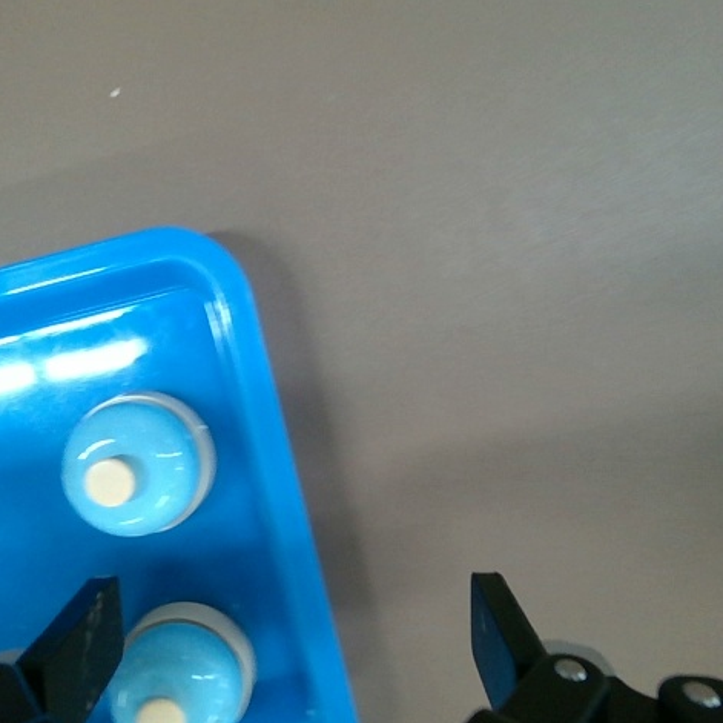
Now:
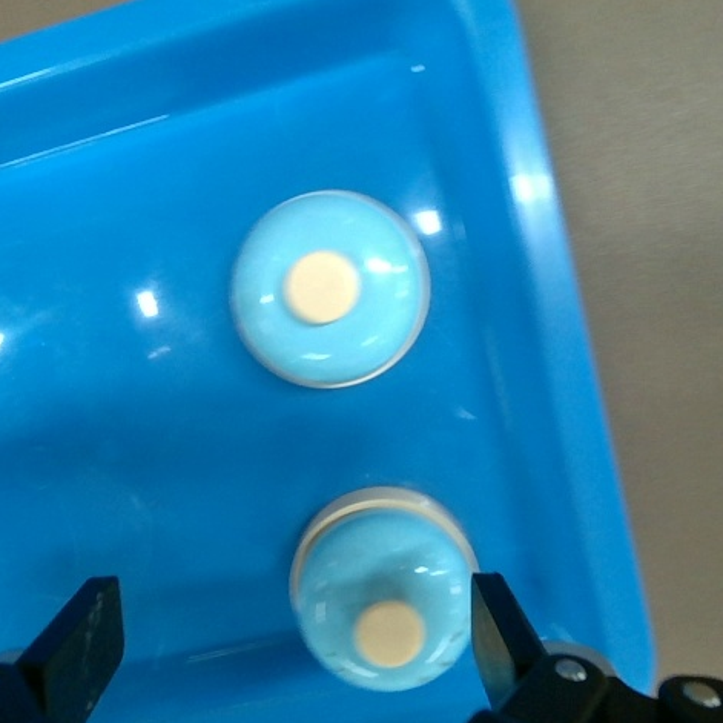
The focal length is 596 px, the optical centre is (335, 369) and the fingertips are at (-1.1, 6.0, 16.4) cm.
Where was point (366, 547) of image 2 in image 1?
[152, 653]
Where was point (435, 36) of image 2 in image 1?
[202, 283]
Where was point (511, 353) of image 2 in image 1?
[270, 508]
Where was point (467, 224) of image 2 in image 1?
[239, 406]
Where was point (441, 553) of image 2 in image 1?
[207, 658]
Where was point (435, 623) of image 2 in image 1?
[197, 712]
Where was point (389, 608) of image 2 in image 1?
[161, 701]
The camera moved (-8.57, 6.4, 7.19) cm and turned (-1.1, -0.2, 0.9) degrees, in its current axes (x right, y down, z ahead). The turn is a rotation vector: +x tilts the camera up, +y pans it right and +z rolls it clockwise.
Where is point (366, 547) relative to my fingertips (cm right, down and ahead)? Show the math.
In image 1: (152, 653)
Lens distortion: small
With the camera's turn undone = (152, 653) rotated by (1.1, 0.2, -0.9) degrees = (160, 642)
Disparity in x = 160 - 366 = -206 px
Pixels from centre = 160 - 335 = -175 px
Depth = (focal length * move right - pixels from centre * move ahead) / disparity = (596 * (-8.57) - (-175) * 7.19) / (-206) = (-5107.72 - (-1258.25)) / (-206) = -3849.47 / (-206) = 18.7 cm
Right of the camera = (x - centre x) * depth / focal length = (366 - 335) * 18.7 / 596 = 1.0 cm
Down from the camera = (y - centre y) * depth / focal length = (547 - 369) * 18.7 / 596 = 5.6 cm
Offset = (right, down, depth) - fingertips = (1.0, 5.6, 18.7) - (-1.1, 6.0, 16.4) = (2.1, -0.4, 2.3) cm
Between the fingers? no
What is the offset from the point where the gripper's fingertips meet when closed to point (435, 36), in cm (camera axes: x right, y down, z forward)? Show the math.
In image 1: (202, 283)
Lens distortion: small
With the camera's turn undone = (202, 283) rotated by (1.1, 0.2, -0.9) degrees = (202, 273)
Disparity in y = 273 - 36 = 237 px
Pixels from centre = 273 - 369 = -96 px
Depth = (focal length * move down - pixels from centre * move ahead) / disparity = (596 * 6.4 - (-96) * 7.19) / 237 = (3814.4 - (-690.24)) / 237 = 4504.64 / 237 = 19.0 cm
Right of the camera = (x - centre x) * depth / focal length = (435 - 335) * 19.0 / 596 = 3.2 cm
Down from the camera = (y - centre y) * depth / focal length = (36 - 369) * 19.0 / 596 = -10.6 cm
Offset = (right, down, depth) - fingertips = (3.2, -10.6, 19.0) - (-1.1, 6.0, 16.4) = (4.3, -16.6, 2.6) cm
Between the fingers? no
